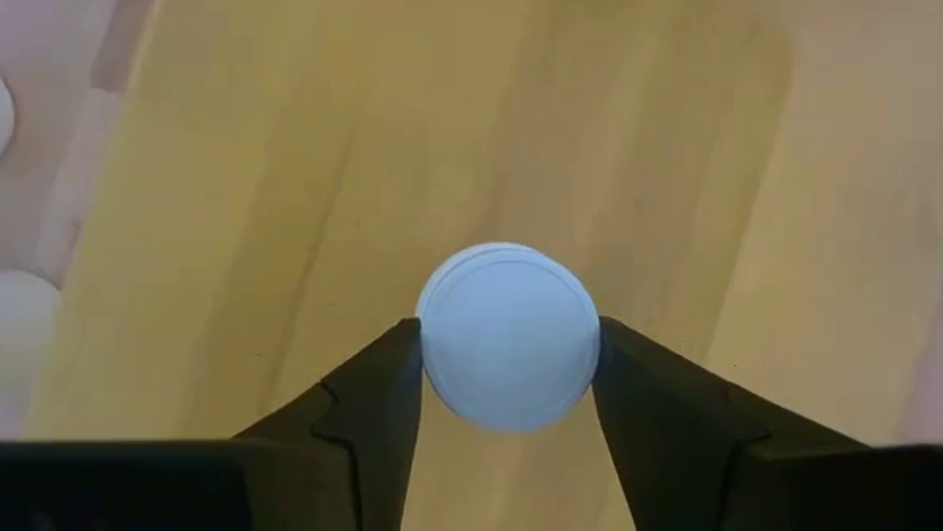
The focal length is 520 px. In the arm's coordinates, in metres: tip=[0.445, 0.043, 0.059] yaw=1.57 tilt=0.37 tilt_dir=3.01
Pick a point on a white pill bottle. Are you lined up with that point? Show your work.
White pill bottle: pixel (507, 337)
Where the gripper would land: (509, 338)
Gap right in the image ≈ -0.002 m
Gap up in the image ≈ 0.002 m
Image right, in the arm's axes = (cos(yaw), sin(yaw)) = (cos(1.57), sin(1.57)) = (0.001, 1.000)
Image up, in the arm's axes = (-sin(yaw), cos(yaw)) = (-1.000, 0.001)
Move = gap right * image right + gap up * image up = -0.002 * (0.001, 1.000) + 0.002 * (-1.000, 0.001) = (-0.002, -0.002) m
Target = tip + move = (0.445, 0.043) + (-0.002, -0.002) = (0.443, 0.041) m
Length of the move = sqrt((-0.002)^2 + (-0.002)^2) = 0.003 m
Lined up (within 0.02 m)? 0.003 < 0.02, so yes
